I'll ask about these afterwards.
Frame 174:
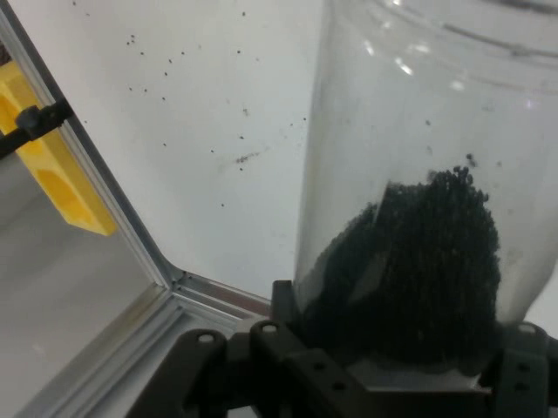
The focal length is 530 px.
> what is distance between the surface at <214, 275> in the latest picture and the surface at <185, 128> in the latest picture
252 mm
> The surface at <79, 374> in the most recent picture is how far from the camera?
870 mm
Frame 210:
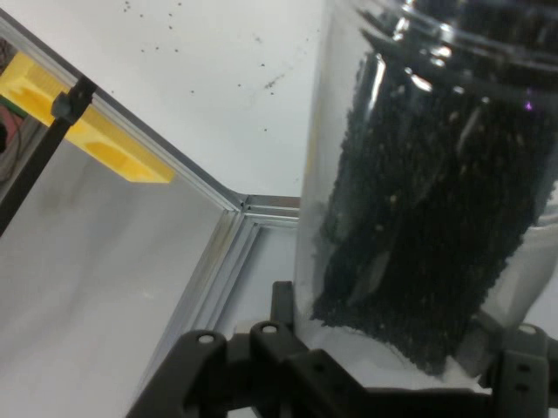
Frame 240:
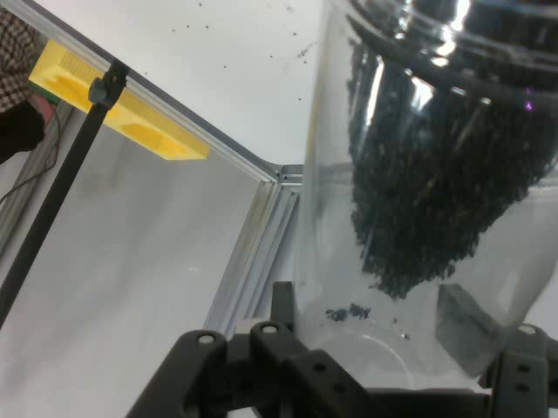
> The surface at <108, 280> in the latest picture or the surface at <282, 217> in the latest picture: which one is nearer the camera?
The surface at <282, 217> in the latest picture
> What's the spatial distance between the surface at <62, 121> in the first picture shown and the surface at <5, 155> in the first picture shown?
81 mm
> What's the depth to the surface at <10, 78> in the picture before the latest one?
841 mm
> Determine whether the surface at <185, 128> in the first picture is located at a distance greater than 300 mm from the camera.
Yes
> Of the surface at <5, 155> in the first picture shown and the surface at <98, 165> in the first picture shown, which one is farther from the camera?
The surface at <98, 165> in the first picture shown
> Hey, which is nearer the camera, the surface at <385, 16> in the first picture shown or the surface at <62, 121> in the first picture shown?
The surface at <385, 16> in the first picture shown
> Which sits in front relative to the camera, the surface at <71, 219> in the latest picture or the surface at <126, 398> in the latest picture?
The surface at <126, 398> in the latest picture
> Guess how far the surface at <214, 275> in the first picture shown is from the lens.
705 mm
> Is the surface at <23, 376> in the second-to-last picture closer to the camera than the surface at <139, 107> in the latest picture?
No
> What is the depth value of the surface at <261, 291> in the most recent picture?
990 mm
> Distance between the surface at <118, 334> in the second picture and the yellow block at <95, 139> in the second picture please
469 mm
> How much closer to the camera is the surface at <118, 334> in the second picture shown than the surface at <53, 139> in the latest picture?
657 mm
